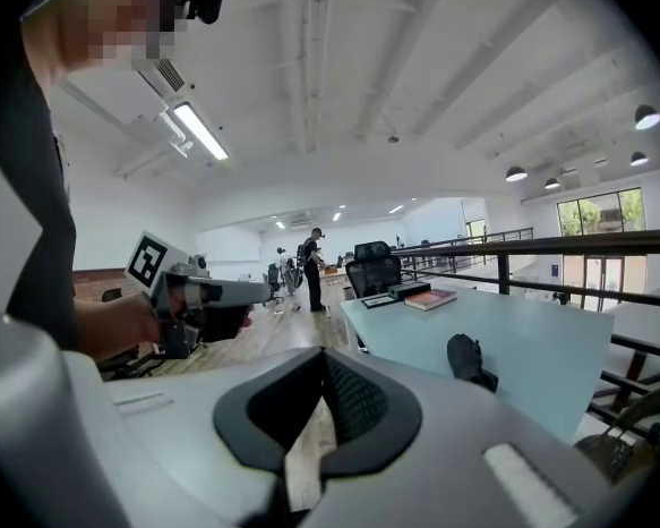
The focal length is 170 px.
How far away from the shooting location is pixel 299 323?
9.771 feet

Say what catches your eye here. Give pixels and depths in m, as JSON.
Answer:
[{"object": "umbrella", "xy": [470, 359], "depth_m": 0.300}]

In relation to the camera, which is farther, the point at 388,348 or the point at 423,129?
the point at 423,129

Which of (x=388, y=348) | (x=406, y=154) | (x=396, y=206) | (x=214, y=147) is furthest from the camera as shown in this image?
(x=396, y=206)

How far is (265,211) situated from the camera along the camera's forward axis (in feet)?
10.968

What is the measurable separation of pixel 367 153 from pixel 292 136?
1.673m

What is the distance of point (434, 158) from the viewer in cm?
355.1

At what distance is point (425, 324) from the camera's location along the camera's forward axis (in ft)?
2.062

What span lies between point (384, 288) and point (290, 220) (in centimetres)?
423.0

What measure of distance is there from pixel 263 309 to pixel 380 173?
170.67 inches

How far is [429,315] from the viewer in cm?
69.8

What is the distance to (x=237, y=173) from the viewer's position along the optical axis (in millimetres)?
3222

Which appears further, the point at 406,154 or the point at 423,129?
the point at 406,154

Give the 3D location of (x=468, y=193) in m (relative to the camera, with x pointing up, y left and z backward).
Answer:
(1.932, -3.780, -3.752)

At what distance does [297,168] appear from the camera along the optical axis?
3315 millimetres

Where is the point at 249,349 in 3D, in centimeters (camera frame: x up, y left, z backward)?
(-118.1, 110.4, -207.8)

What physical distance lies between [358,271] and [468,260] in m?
4.608

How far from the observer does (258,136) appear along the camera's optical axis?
100.61 inches
